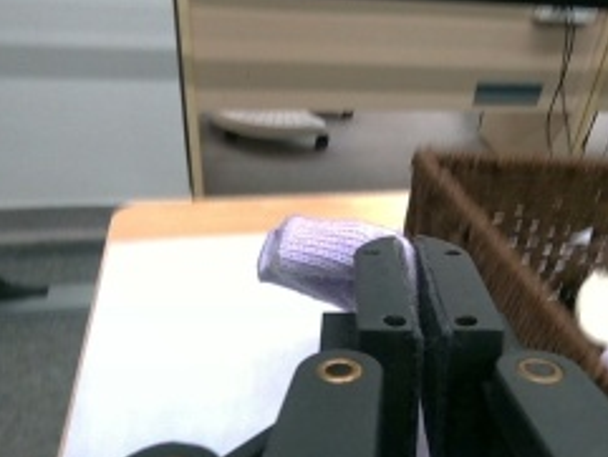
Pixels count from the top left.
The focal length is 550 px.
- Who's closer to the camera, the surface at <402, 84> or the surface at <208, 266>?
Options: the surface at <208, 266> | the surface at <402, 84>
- the surface at <208, 266>
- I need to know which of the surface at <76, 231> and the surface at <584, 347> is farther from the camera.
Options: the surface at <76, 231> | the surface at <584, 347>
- the surface at <76, 231>
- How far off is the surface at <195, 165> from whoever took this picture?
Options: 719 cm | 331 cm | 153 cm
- 153 cm
